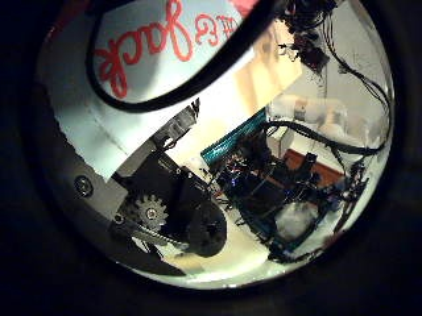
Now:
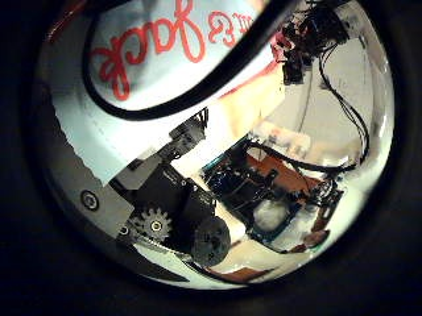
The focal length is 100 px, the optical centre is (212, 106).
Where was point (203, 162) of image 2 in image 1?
[200, 145]
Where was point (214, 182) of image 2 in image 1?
[225, 182]
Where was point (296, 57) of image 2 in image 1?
moved
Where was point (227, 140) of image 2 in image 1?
[236, 111]
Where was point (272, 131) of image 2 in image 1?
[296, 102]
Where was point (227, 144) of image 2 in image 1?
[236, 118]
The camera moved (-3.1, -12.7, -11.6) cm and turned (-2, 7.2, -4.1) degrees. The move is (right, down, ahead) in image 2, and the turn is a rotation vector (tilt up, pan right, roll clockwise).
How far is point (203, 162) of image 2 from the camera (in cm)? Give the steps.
In image 1: (200, 145)
Lens distortion: too large to triangulate
Estimated depth ≈ 34.4 cm
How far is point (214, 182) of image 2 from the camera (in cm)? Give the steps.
In image 1: (225, 182)
Lens distortion: too large to triangulate
Estimated depth ≈ 60.9 cm
